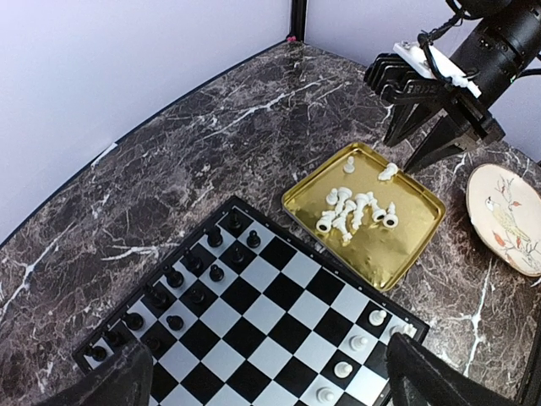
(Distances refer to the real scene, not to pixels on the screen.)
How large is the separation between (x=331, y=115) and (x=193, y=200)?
0.278 m

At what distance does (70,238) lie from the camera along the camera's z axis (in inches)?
13.67

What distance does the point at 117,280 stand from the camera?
1.032 ft

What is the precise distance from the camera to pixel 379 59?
0.531 feet

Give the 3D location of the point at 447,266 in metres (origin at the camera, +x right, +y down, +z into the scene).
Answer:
(0.236, 0.080, 0.314)

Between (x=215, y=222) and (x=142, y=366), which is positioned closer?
(x=142, y=366)

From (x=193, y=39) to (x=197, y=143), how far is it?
23.2 cm

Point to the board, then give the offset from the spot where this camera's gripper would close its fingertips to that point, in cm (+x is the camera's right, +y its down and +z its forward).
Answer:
(287, 292), offset (2.3, 3.7, 19.9)

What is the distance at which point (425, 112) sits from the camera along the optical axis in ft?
0.832

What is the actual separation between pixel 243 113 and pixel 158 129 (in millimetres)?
149

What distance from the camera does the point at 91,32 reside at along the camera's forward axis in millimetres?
329

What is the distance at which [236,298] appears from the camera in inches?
11.34

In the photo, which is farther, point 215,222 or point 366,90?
point 366,90

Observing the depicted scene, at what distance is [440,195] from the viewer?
378 mm

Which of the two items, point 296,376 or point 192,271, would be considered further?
point 192,271

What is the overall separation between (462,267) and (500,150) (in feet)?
1.031

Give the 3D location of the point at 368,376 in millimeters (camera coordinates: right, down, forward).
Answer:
(103, 169, 236)

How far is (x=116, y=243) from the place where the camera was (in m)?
0.344
